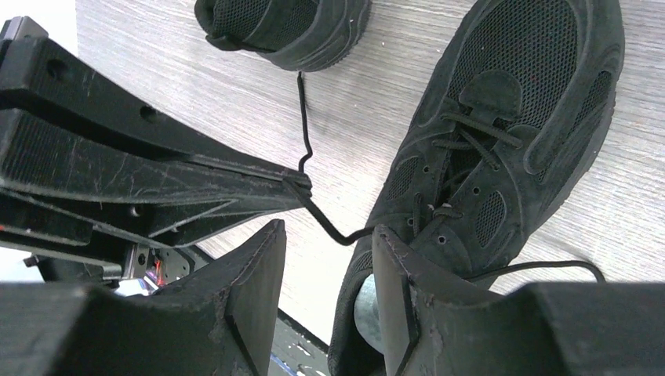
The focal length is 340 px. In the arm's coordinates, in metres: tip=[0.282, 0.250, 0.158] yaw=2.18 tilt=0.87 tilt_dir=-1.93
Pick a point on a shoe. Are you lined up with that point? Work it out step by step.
Shoe: at (303, 33)
Going straight down, the gripper lands at: (387, 200)
Error right in the image: about -0.076 m
Error up in the image: about 0.106 m
Image right, in the arm's axes = (cos(yaw), sin(yaw)) = (cos(2.18), sin(2.18)) = (-0.572, 0.820)
Image up, in the arm's axes = (-sin(yaw), cos(yaw)) = (-0.820, -0.572)
Move = error right * image right + error up * image up = -0.076 * (-0.572, 0.820) + 0.106 * (-0.820, -0.572) = (-0.043, -0.123) m
Target = tip + move = (0.282, 0.250) + (-0.043, -0.123) = (0.239, 0.127) m
Distance to move = sqrt((-0.043)^2 + (-0.123)^2) = 0.130 m
Lined up (within 0.02 m)? 0.130 >= 0.02, so no
